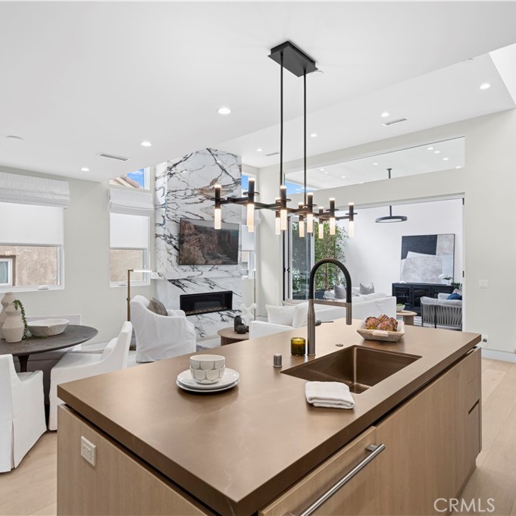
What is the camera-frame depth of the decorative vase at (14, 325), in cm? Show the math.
Opposite edges: (13, 302), (8, 342)
Physical size across the line of sight ≈ 34.5 cm
Size in the image = √((13 - 8)² + (342 - 302)²) = 40 px
Focal length ≈ 340 px
Distance from the camera = focal length × physical size / size in the image = 340 × 34.5 / 40 = 293.2 cm
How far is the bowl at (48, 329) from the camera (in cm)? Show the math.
Opposite edges: (27, 328), (68, 325)
Physical size across the line of sight ≈ 37.9 cm
Size in the image = √((68 - 27)² + (328 - 325)²) = 41 px
Distance from the camera = focal length × physical size / size in the image = 340 × 37.9 / 41 = 314.3 cm
